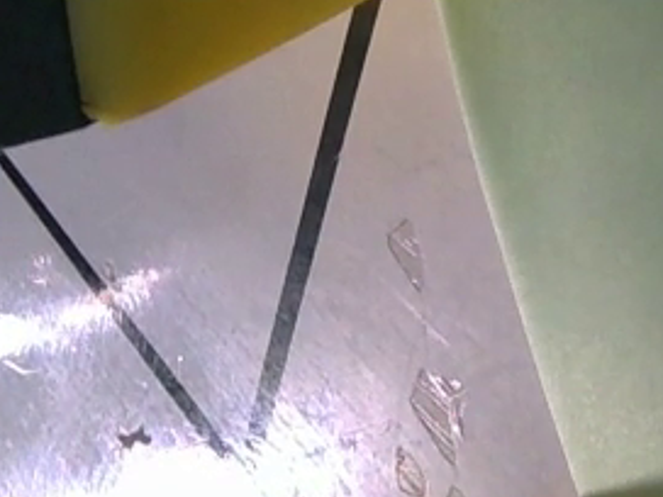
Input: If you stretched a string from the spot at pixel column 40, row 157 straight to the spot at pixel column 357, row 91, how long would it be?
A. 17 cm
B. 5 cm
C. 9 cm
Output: C
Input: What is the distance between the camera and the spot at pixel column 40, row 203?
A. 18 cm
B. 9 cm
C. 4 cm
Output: A
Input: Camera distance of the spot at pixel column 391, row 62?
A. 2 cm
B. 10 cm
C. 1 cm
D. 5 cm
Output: B
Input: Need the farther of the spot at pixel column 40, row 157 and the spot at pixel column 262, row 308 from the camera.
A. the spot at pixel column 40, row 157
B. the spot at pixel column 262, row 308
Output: A
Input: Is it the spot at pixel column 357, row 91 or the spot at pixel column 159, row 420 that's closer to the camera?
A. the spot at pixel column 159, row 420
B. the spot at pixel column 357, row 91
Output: B
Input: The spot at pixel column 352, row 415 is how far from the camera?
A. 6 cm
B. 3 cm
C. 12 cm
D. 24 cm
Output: C
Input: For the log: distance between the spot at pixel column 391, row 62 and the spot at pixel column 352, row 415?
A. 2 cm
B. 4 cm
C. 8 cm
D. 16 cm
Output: B
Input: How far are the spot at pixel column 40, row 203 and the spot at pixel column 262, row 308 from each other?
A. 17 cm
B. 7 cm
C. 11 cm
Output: B
